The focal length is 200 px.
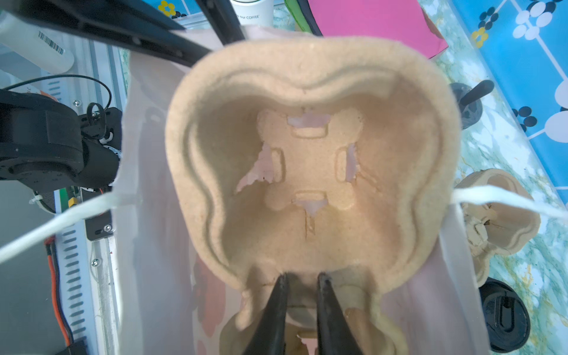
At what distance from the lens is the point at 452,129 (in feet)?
0.213

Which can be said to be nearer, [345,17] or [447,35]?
[345,17]

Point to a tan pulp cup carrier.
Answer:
(310, 172)

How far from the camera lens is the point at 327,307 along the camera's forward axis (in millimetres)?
63

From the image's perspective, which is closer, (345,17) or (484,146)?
(345,17)

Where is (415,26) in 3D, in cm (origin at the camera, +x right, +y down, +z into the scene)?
(21.1, -25.2, 36.5)

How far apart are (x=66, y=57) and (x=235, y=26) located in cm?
47.6

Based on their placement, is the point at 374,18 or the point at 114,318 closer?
the point at 114,318

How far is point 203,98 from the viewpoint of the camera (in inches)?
2.63

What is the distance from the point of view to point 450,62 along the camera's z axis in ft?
1.385

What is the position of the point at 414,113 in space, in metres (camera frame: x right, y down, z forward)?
(0.041, -0.019, 0.071)

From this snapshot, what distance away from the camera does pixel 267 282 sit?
0.094 m

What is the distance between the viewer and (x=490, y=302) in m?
0.276

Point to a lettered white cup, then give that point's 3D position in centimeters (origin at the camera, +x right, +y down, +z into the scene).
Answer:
(251, 12), at (-7.2, -22.3, 29.5)

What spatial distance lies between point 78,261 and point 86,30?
0.380 metres

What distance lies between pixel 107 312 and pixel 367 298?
39.3cm

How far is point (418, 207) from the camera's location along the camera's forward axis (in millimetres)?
77

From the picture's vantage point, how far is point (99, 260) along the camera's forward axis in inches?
11.78

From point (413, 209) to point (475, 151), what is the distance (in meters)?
0.425
